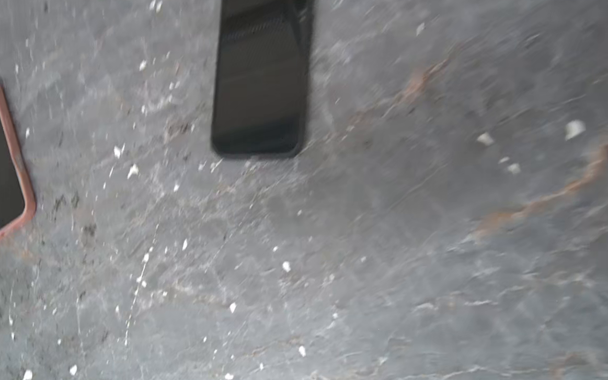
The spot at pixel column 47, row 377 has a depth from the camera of 26.7 centimeters.
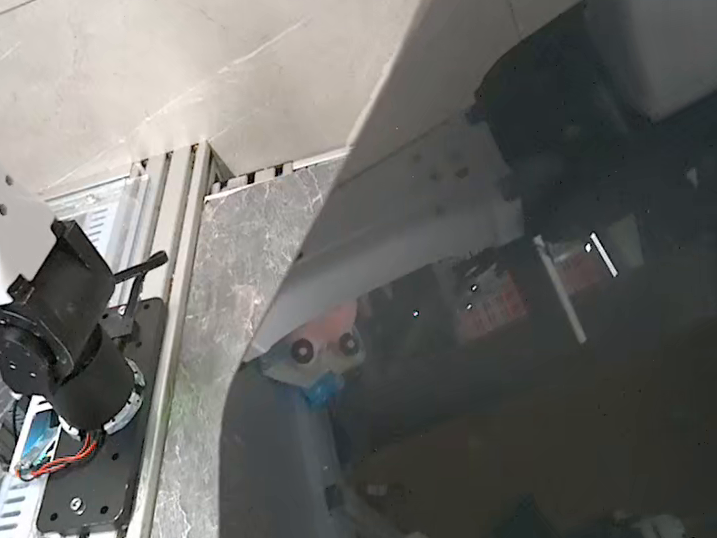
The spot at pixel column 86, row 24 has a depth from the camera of 63.8 centimeters.
